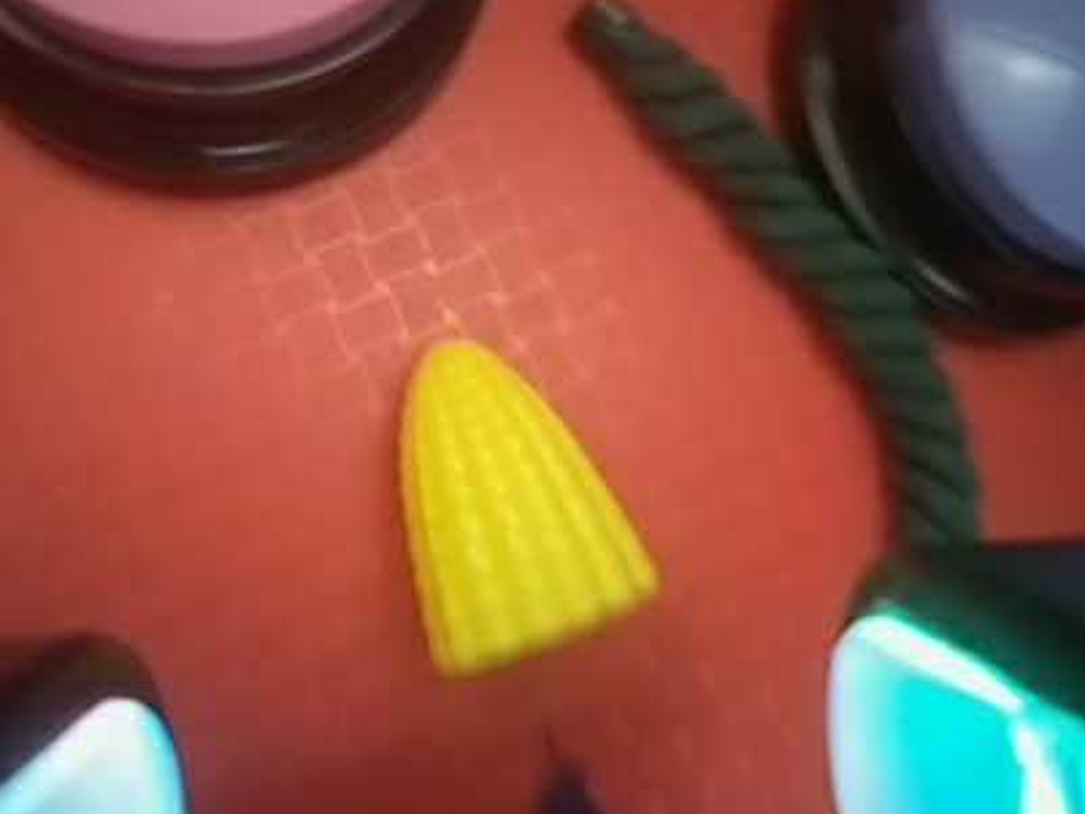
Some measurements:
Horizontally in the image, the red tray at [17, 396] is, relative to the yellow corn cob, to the left.
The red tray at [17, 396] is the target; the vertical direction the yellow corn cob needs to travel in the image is up.
